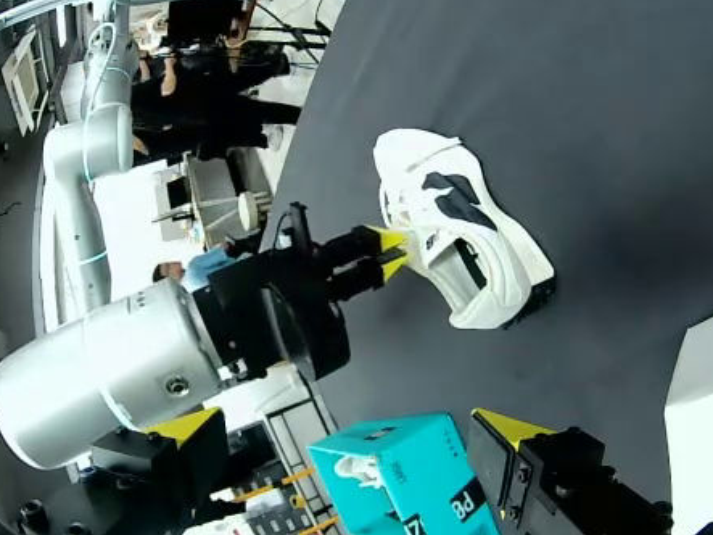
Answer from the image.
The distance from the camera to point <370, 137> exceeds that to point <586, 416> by 229 millimetres.
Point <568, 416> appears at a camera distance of 318 millimetres.
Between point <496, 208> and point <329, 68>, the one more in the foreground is point <496, 208>.
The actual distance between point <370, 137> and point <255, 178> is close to 3312 millimetres.
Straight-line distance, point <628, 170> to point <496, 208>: 162 millimetres.
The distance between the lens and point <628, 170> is 222 millimetres.
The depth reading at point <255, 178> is 3539 millimetres.
